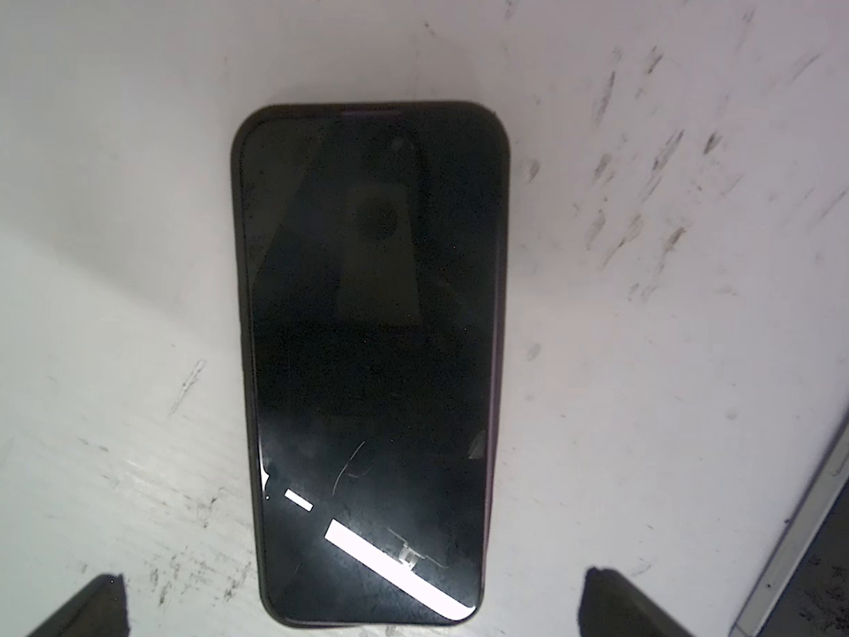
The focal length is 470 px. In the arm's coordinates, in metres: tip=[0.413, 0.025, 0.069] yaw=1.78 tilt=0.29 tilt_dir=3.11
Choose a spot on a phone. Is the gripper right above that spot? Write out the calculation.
Phone: at (369, 190)
Spot straight below the gripper: (347, 473)
Error right in the picture: about 0.007 m
Error up in the picture: about 0.079 m
Picture right, in the arm's axes = (cos(yaw), sin(yaw)) = (cos(1.78), sin(1.78)) = (-0.208, 0.978)
Picture up, in the arm's axes = (-sin(yaw), cos(yaw)) = (-0.978, -0.208)
Move = error right * picture right + error up * picture up = 0.007 * (-0.208, 0.978) + 0.079 * (-0.978, -0.208) = (-0.079, -0.010) m
New position = tip + move = (0.413, 0.025) + (-0.079, -0.010) = (0.334, 0.015) m
Length of the move = sqrt((-0.079)^2 + (-0.010)^2) = 0.080 m
Lined up (within 0.02 m)? 0.080 >= 0.02, so no
